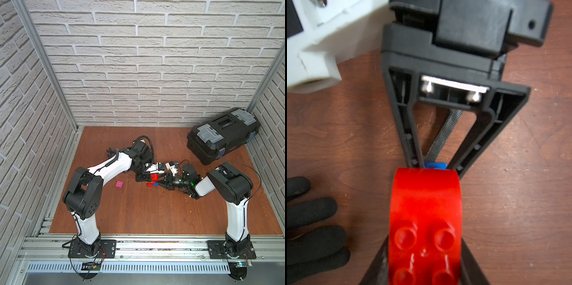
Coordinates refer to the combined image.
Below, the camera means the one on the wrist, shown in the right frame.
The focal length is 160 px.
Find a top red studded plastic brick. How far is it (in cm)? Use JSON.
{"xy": [425, 209], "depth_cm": 7.2}
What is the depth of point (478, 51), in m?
0.074
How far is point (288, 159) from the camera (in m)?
0.175
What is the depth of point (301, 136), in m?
0.175
